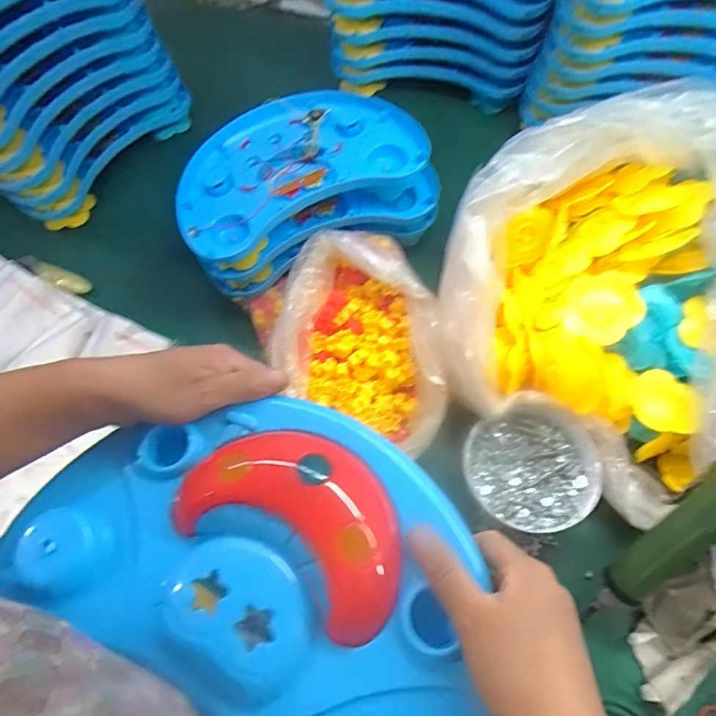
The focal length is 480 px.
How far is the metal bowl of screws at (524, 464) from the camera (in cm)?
55.7
